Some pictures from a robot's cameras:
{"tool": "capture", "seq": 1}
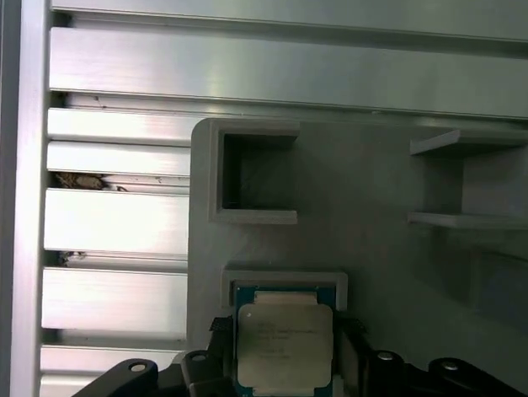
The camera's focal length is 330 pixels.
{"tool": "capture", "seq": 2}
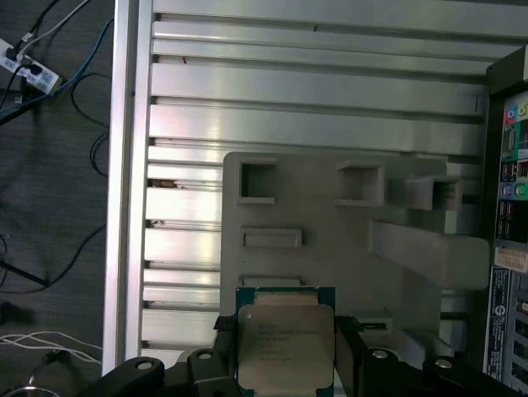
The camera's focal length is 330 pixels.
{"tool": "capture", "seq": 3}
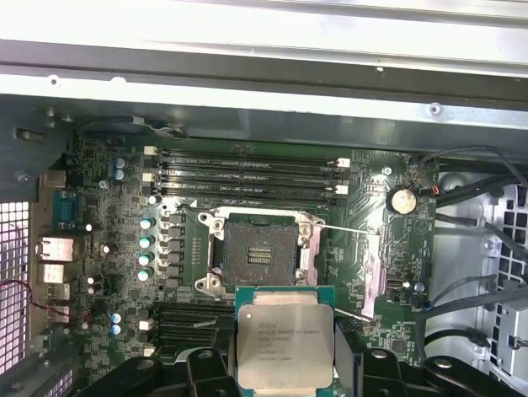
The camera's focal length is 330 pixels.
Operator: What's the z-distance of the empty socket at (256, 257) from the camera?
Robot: around 0.272 metres
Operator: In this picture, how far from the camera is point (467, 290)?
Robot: around 0.294 metres
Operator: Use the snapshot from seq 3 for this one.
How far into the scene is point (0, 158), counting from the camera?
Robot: around 0.175 metres
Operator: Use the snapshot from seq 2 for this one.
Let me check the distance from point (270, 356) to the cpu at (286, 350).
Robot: around 0.007 metres
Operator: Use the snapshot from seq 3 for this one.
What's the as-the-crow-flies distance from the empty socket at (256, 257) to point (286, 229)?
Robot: around 0.034 metres
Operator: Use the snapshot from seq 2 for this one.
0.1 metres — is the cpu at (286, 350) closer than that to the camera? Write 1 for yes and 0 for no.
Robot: 0
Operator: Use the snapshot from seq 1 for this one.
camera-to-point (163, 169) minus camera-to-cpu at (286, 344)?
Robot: around 0.027 metres
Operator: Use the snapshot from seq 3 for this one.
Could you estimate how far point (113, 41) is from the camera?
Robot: around 0.286 metres
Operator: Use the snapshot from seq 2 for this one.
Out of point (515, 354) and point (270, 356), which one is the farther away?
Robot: point (515, 354)
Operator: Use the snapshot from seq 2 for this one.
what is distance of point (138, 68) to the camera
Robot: around 0.318 metres
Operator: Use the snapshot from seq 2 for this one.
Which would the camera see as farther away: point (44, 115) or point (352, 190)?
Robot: point (44, 115)
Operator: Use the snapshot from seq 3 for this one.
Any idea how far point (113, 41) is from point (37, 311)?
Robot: around 0.226 metres
